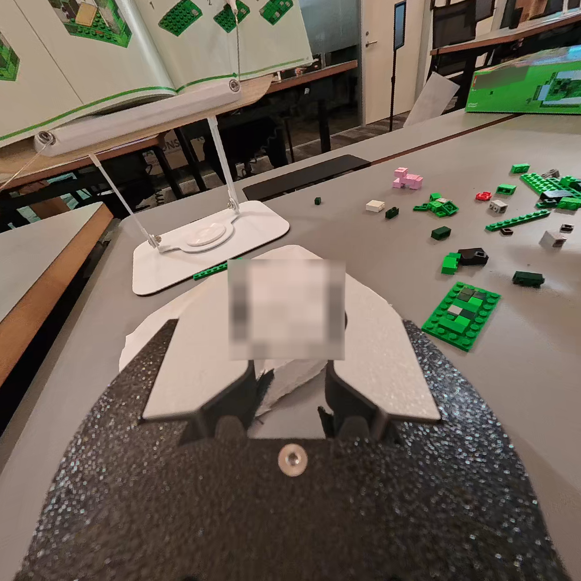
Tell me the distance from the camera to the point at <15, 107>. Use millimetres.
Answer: 204
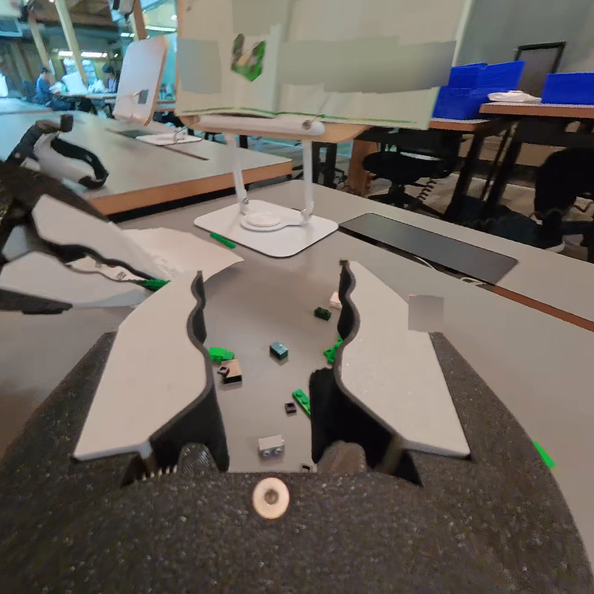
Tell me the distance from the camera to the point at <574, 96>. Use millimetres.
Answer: 1257
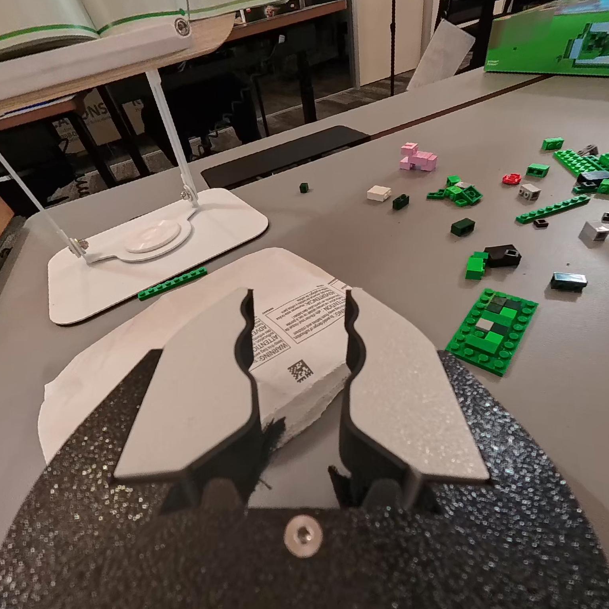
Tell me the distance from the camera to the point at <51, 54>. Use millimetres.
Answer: 223
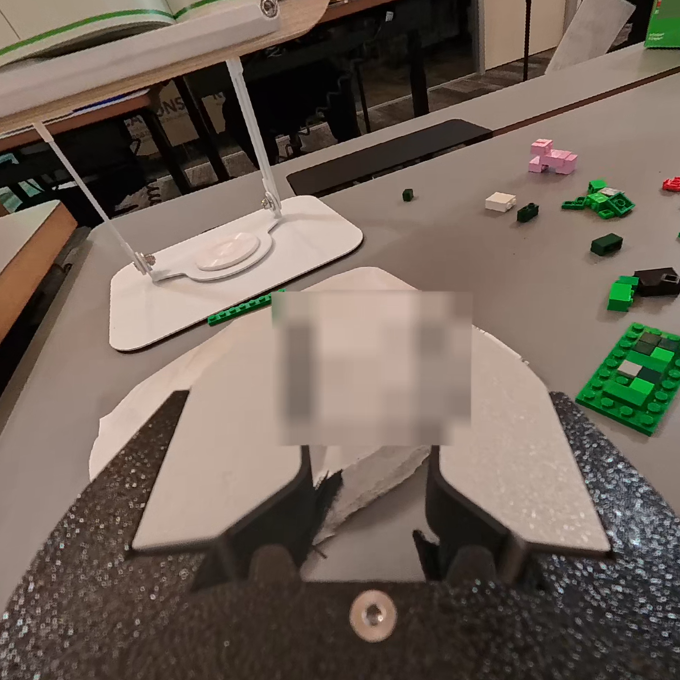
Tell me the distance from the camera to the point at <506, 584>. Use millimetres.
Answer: 64
